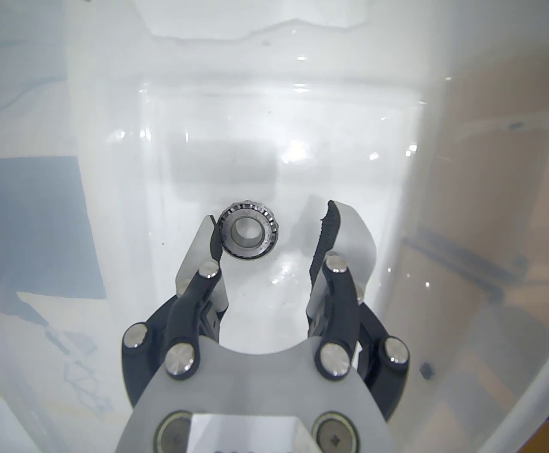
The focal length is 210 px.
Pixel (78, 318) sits 17 cm from the camera.
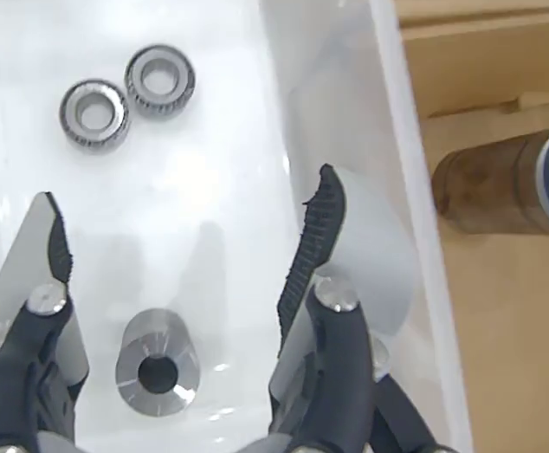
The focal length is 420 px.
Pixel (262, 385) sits 24 cm from the camera.
